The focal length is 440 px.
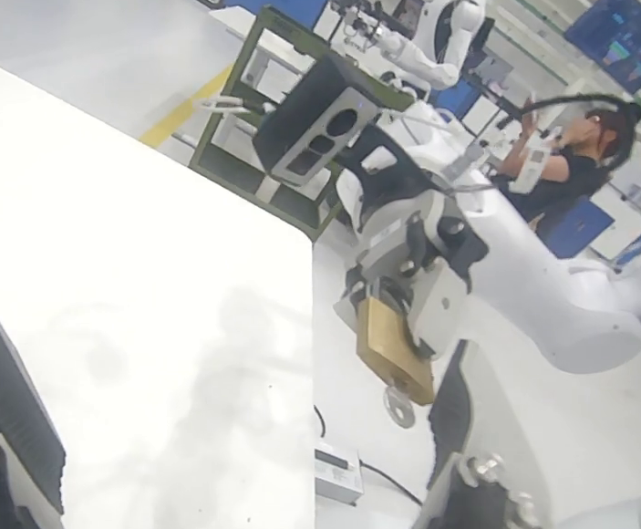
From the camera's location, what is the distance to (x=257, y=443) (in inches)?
14.70

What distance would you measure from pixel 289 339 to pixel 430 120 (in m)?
0.278

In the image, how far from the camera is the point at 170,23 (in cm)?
421.4

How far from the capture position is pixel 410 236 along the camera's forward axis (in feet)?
0.807

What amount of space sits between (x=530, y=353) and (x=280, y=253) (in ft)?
8.477

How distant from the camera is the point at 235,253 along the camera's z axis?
0.598m

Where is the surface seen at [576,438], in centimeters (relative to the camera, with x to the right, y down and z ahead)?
(132.1, 89.2, 232.4)

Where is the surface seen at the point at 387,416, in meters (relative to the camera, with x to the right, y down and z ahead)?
(0.246, 0.546, 1.573)

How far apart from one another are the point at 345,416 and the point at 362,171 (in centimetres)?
124.5

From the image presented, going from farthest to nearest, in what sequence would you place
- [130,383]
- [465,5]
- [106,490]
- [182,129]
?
[182,129] > [465,5] > [130,383] > [106,490]

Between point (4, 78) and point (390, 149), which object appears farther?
point (4, 78)

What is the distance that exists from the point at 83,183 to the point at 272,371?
33.0 cm

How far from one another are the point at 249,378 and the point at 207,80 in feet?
11.683

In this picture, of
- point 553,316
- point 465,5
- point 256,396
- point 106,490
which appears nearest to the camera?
point 106,490

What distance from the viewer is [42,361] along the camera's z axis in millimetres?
309

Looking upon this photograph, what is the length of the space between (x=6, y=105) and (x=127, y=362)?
0.439m

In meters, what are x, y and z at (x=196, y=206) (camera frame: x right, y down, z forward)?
(-0.179, -0.085, 0.628)

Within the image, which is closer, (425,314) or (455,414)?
(455,414)

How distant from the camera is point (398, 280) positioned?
23.5cm

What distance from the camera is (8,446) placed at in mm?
71

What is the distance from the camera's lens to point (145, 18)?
3.886 metres

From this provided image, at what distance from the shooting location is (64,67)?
7.444ft

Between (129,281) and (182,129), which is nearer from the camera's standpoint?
(129,281)
